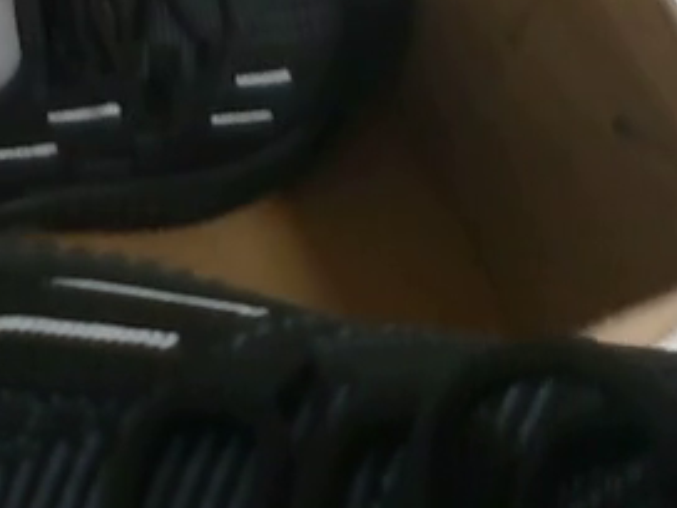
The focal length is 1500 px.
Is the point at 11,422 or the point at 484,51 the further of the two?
the point at 484,51

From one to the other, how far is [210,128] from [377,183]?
3.51 inches

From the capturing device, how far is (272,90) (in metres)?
0.45

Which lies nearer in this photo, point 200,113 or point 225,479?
point 225,479

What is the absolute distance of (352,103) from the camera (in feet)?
1.58

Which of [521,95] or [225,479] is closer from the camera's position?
[225,479]

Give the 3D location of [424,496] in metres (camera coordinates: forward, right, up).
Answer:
(0.133, 0.008, -0.022)

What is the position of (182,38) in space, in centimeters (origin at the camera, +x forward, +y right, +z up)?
(41.2, -4.2, 5.8)

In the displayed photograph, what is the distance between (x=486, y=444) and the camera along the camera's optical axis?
13.7 centimetres

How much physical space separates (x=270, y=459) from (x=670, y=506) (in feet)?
0.12

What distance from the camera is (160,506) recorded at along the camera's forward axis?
142 mm

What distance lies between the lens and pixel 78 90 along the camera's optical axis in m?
0.39

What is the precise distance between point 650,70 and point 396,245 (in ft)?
0.36

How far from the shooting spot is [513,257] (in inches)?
19.50

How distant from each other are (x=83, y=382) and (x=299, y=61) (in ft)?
1.00

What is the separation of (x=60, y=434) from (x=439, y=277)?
35.7cm

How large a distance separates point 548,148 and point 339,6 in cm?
7.7

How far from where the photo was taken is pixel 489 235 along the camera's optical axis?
19.82 inches

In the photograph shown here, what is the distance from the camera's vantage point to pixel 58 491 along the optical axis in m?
0.15

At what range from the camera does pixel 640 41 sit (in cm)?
42.8

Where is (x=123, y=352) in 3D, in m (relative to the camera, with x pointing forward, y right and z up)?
(0.154, -0.022, -0.010)
